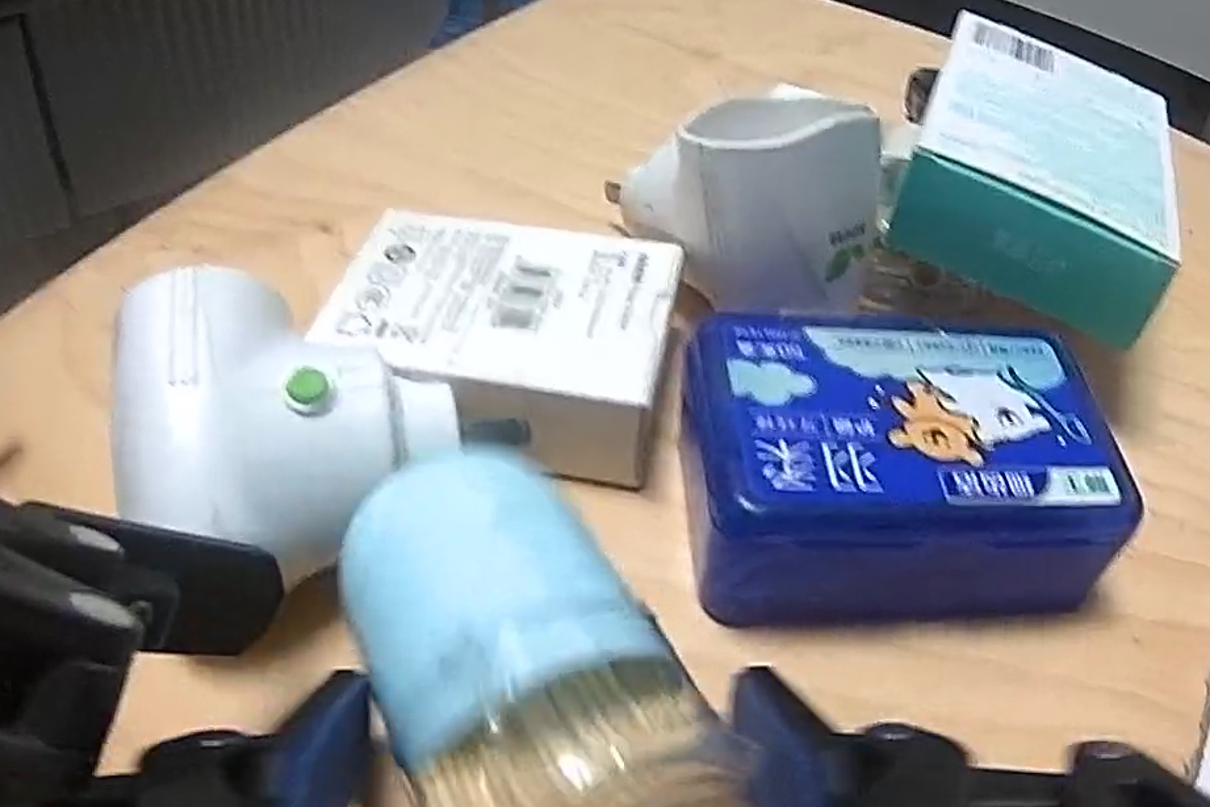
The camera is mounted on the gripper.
If you counted objects on each side of the photo's vertical midline, which side's count, right or left, would leave out the teal box located at (1038, 191)?
=> Left
If you faced the camera, which of your ears, right or left, would be farther from the blue tin located at (908, 465)?
=> Right
